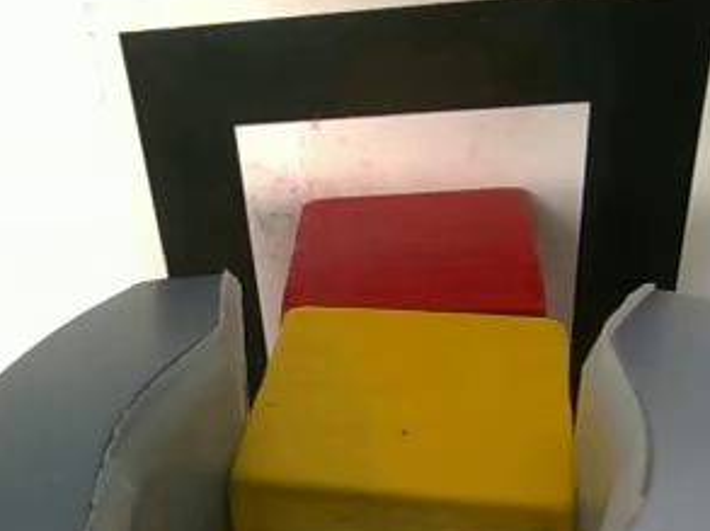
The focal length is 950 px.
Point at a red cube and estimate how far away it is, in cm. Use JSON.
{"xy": [415, 253], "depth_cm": 15.8}
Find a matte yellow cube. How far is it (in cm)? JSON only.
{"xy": [410, 476], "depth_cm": 11.0}
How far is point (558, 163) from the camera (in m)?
0.166
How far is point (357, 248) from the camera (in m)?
0.162
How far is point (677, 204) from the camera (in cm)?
16.7
